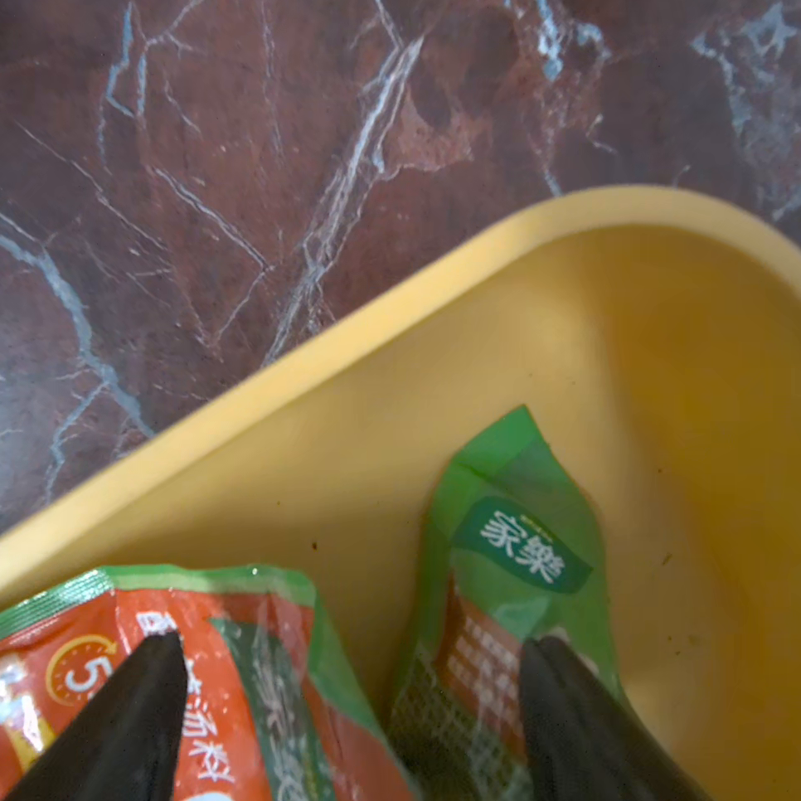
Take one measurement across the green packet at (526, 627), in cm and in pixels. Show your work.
True size ≈ 4.3 cm
Opposite edges: (416, 606), (612, 644)
Size in the image = √((612 − 416)² + (644 − 606)²) = 200 px
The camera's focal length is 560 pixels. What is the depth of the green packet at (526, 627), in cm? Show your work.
Distance from the camera = focal length × true size / size in the image = 560 × 4.3 / 200 = 12.0 cm
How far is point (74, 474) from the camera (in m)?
0.137
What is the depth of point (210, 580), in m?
0.118
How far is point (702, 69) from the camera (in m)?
0.158
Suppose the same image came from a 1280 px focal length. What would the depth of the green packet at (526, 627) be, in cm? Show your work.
Distance from the camera = focal length × true size / size in the image = 1280 × 4.3 / 200 = 27.5 cm
